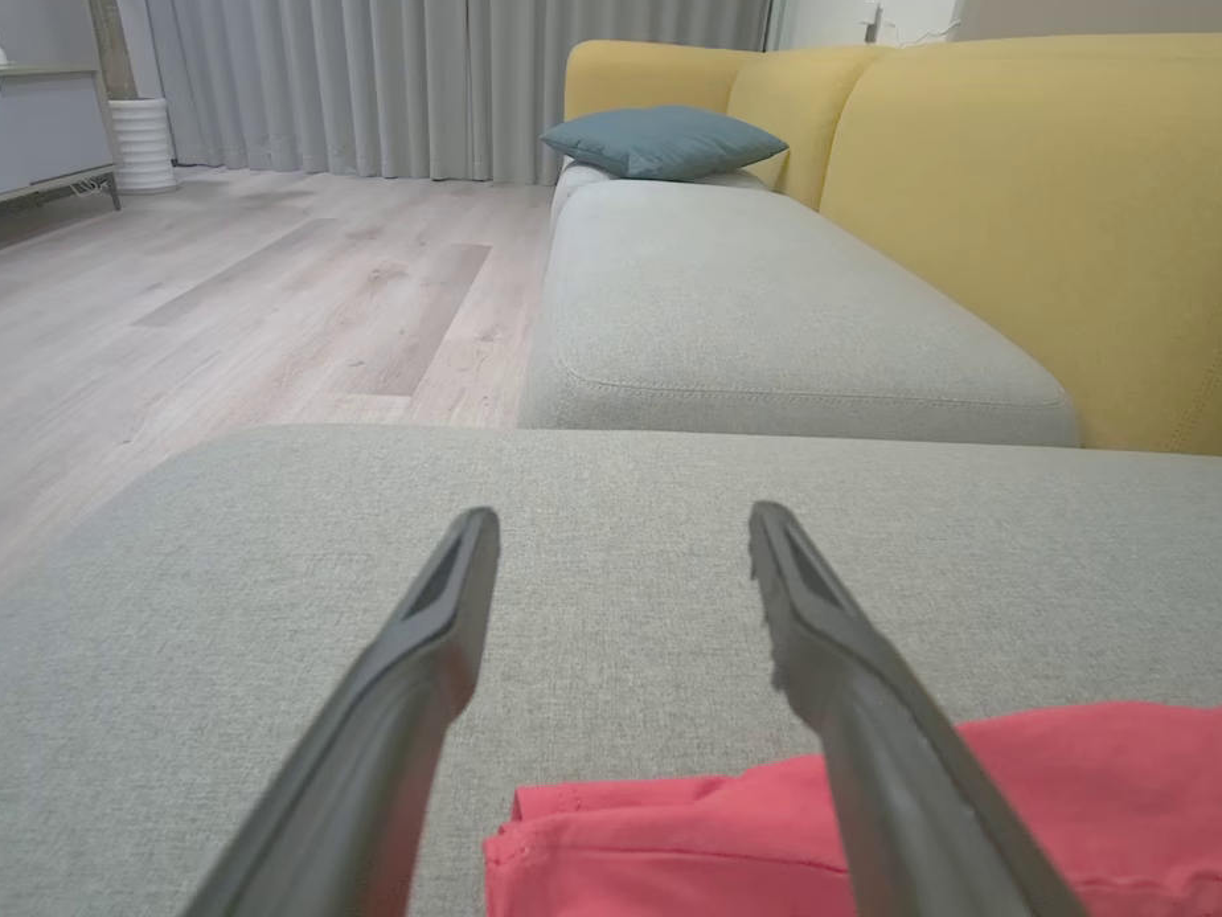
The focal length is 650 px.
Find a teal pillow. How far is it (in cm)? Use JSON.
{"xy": [661, 144], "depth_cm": 154.0}
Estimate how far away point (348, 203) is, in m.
2.832
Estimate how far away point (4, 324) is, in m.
1.455
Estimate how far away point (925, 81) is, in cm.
110.0
